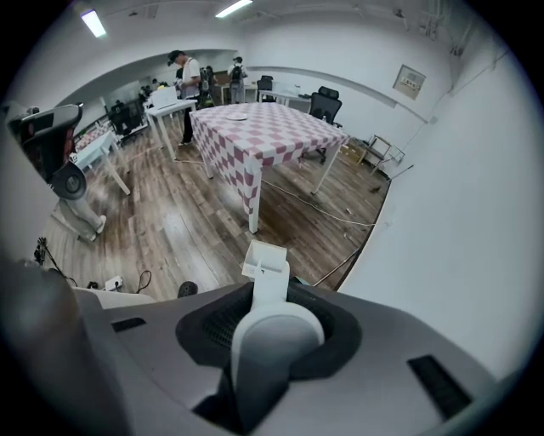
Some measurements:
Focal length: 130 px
- point column 252, row 116 distance from lens: 770 millimeters
- point column 184, row 284 range from camera: 759 millimeters
- which nearer point column 332, row 228 vs point column 173, row 146: point column 332, row 228
- distance from camera to point column 172, row 269: 832 millimeters
- estimated depth of point column 313, row 173: 1716 millimeters
- point column 252, row 224 z-depth: 989 millimeters
